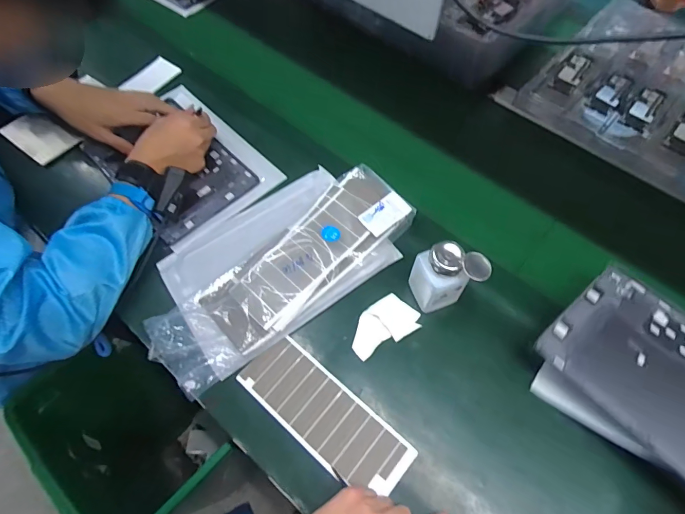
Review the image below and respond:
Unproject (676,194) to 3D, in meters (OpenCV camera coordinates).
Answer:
(0.534, -0.100, 0.618)

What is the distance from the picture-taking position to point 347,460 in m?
0.450

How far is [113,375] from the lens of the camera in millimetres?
774

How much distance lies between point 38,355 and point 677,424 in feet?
2.273

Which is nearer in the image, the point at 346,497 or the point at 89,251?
the point at 346,497

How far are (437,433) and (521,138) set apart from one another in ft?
2.166

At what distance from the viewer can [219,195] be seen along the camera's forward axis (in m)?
0.607

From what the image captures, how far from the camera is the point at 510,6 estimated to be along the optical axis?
719 mm

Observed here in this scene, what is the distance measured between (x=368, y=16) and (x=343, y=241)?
501 mm

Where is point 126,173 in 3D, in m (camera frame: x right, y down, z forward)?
(-0.295, -0.114, 0.553)

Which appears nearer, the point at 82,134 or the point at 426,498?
the point at 426,498

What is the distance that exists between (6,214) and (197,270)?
9.59 inches

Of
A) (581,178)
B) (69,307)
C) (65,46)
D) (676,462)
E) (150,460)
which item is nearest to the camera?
(676,462)

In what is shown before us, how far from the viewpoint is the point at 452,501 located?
1.391ft

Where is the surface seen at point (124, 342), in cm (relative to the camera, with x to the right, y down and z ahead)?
(-40.3, 15.8, 74.7)

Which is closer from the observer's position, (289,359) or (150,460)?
(289,359)

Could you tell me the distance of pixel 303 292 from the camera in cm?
51.3

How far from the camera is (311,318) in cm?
51.8

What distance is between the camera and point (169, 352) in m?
0.474

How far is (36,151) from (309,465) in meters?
0.629

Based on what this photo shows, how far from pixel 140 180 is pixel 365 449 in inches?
17.97

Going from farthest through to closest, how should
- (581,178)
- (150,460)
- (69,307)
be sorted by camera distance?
1. (150,460)
2. (581,178)
3. (69,307)

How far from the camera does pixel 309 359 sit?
1.624 ft
